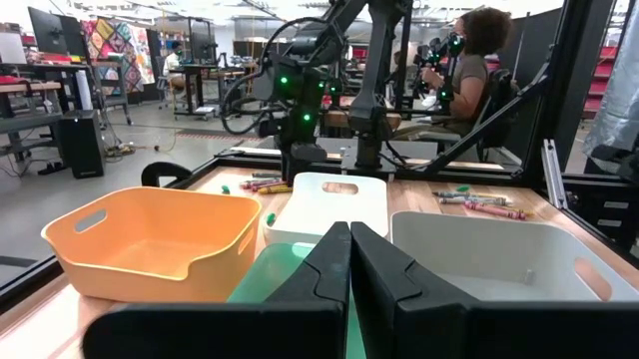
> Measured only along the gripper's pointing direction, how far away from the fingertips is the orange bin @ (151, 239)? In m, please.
Along where the gripper points, the separation between its tips and the orange bin @ (151, 239) is 0.299 meters.
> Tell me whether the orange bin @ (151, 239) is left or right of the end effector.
To grasp the orange bin @ (151, 239), the jaws have to slide left.
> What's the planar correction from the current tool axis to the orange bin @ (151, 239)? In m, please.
In the gripper's frame, pointing the fingers straight at the orange bin @ (151, 239) calls for a shift of 0.250 meters to the left and 0.174 meters down.
